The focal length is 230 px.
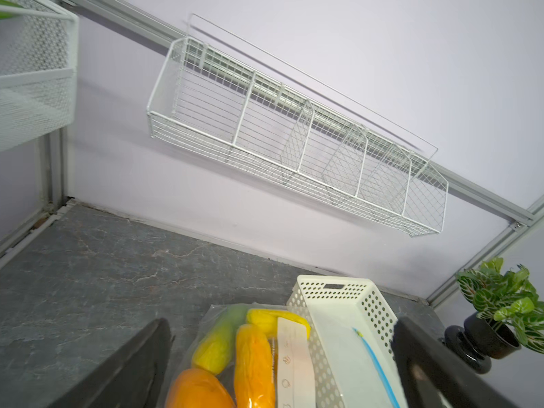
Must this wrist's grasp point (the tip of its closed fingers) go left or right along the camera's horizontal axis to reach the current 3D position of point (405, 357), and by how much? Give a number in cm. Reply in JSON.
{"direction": "right", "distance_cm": 4.9}

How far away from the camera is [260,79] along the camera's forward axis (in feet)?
1.40

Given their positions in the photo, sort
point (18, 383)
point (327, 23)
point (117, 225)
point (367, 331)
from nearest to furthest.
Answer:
1. point (18, 383)
2. point (327, 23)
3. point (117, 225)
4. point (367, 331)

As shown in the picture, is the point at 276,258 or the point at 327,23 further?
the point at 276,258

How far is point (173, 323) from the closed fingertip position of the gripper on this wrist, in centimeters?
39.7

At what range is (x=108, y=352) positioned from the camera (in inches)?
13.79

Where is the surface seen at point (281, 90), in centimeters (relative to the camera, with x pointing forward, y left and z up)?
(43.4, -1.8, 20.2)

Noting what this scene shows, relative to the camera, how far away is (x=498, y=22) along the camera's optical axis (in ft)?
1.37

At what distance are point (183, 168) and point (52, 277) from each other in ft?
0.96

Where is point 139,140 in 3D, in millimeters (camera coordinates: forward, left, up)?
(504, 289, 129)

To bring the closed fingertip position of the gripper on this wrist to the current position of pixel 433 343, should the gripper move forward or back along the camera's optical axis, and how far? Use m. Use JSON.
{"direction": "back", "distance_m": 0.018}

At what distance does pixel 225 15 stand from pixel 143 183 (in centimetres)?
37.9

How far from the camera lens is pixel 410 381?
3.27 inches

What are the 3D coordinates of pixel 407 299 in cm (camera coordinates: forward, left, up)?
(78.3, -46.6, -30.8)

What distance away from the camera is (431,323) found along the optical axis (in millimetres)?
739

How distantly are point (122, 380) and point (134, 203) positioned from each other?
58.9 cm

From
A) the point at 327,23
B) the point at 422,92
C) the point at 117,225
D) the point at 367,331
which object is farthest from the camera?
the point at 367,331

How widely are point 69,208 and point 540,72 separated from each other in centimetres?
105.5

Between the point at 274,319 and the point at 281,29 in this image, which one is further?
the point at 281,29

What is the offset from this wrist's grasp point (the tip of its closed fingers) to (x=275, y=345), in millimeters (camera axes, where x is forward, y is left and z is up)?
(223, -4, -134)

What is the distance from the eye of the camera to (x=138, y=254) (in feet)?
1.62

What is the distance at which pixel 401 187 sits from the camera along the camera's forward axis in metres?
0.58

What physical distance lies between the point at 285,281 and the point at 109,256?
40.0 centimetres

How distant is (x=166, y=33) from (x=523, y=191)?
962mm

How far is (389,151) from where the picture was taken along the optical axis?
0.51 m

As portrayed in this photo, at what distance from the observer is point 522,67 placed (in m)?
0.46

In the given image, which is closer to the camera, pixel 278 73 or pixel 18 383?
pixel 18 383
